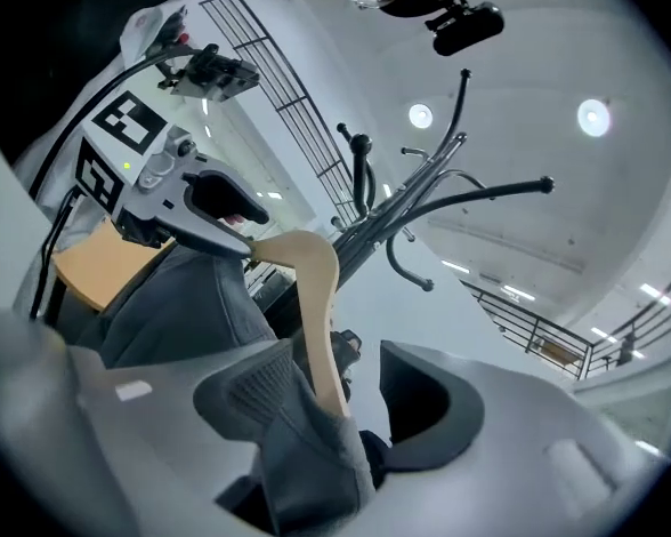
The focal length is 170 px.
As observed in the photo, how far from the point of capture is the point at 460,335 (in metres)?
1.87

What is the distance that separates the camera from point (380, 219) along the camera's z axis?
9.61 inches

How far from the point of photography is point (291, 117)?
114.68 inches

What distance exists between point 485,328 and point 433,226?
5.74m

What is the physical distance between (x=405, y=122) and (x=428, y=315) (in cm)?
482.5

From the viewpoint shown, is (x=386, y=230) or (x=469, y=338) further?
(x=469, y=338)

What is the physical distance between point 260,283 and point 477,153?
6272 mm

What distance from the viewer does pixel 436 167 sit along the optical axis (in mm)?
269

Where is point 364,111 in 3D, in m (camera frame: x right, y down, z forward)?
(0.776, -4.179, 3.555)

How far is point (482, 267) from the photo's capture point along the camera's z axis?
5.65 m

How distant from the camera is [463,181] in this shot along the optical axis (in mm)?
4142

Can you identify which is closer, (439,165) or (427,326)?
(439,165)

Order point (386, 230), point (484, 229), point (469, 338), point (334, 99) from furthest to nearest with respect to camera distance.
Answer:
1. point (484, 229)
2. point (334, 99)
3. point (469, 338)
4. point (386, 230)

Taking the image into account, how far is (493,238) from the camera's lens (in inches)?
178.58

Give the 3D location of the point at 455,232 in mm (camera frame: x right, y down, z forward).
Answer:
(4631, -1339, 5743)

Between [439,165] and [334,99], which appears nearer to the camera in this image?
[439,165]

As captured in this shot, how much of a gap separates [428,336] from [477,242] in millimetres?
5399

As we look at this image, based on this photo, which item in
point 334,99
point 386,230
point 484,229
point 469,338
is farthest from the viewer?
point 484,229

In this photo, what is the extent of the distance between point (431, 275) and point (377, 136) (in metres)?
4.18

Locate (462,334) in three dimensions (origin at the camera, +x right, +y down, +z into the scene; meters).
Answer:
(1.635, 0.867, 1.868)

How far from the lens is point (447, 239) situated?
247.97 inches

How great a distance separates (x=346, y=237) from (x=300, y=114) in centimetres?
435.0

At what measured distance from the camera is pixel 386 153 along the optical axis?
447.6 centimetres
